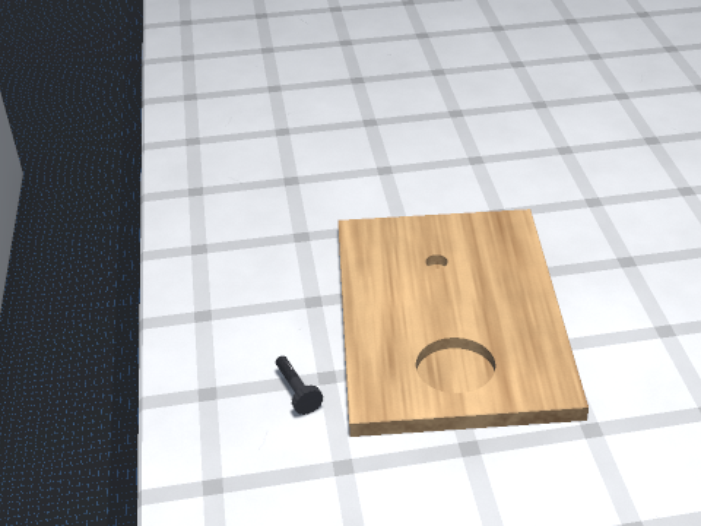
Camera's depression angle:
38°
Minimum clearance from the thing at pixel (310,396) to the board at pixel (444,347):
0.011 meters
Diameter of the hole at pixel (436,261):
0.012 meters
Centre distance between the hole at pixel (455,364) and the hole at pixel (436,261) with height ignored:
0.078 meters
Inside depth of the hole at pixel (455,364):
0.007 meters
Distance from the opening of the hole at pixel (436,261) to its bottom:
0.007 meters
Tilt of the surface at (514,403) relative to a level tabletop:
1°
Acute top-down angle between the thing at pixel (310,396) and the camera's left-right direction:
63°
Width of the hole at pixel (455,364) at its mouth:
0.037 meters
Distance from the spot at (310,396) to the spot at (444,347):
0.074 meters
